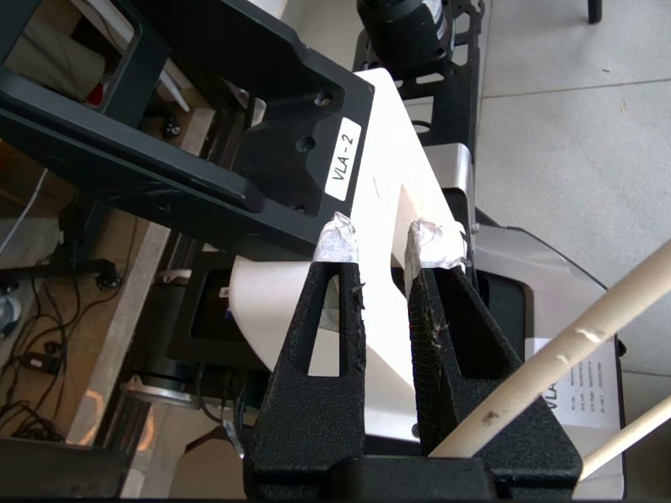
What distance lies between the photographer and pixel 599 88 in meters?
1.00

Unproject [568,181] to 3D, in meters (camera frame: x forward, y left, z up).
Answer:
(0.941, -0.478, 0.144)

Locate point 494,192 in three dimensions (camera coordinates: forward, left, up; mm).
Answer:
(996, -343, 126)

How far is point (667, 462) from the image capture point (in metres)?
0.64

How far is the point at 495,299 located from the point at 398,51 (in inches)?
13.77

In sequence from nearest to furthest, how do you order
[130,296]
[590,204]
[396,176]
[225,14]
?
[225,14]
[396,176]
[590,204]
[130,296]

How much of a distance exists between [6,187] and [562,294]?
1.81 meters

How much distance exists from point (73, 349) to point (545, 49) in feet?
4.57

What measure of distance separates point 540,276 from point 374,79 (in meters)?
0.48

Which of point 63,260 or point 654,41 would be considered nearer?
point 654,41

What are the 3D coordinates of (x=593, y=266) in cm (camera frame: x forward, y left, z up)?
(85.1, -48.0, -2.9)

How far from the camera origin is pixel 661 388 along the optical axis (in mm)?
722

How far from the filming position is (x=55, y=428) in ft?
3.62

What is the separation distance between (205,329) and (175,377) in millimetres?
192

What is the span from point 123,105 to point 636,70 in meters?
1.13

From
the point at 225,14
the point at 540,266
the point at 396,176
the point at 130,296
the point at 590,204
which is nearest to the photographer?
the point at 225,14

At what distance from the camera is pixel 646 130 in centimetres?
91.9

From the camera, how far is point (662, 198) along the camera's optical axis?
0.85 meters

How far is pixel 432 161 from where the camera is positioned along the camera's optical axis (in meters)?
0.47

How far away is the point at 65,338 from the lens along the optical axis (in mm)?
1224

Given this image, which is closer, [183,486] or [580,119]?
[183,486]

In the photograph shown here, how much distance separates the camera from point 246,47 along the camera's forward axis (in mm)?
207

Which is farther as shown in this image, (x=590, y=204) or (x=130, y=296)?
(x=130, y=296)
